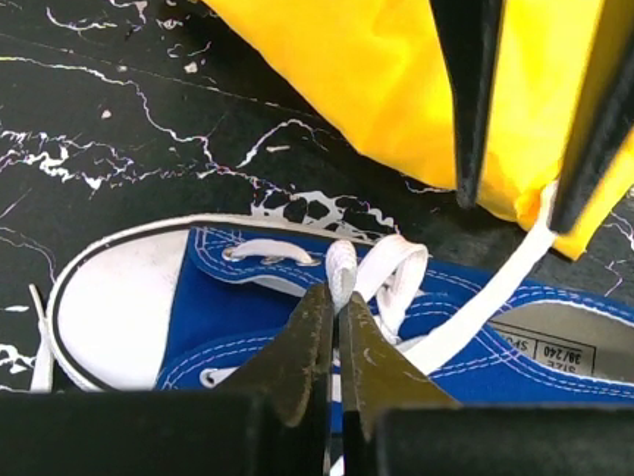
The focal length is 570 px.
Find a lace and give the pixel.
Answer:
(383,269)

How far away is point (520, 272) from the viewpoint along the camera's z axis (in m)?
0.195

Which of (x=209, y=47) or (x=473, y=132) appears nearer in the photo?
(x=473, y=132)

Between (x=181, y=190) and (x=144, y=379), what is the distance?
0.099 metres

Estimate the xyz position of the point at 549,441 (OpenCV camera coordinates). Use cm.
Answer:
(1.4, 1.2, 3.3)

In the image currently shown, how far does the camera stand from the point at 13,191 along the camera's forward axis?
282 mm

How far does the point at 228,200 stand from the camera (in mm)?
277

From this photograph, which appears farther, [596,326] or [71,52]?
[71,52]

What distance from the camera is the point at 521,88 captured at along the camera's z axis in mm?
259

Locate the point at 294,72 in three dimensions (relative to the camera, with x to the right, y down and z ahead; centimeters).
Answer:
(-1.0, -7.6, 26.3)

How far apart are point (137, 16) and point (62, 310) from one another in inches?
6.63

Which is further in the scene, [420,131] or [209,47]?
[209,47]

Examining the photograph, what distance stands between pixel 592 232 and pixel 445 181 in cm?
7.4

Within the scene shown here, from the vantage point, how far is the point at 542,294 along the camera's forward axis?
0.197 metres

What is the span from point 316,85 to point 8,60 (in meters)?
0.167

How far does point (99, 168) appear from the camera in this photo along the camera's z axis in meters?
0.284

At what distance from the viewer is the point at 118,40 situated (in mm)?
305

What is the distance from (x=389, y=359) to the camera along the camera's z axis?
0.313 feet
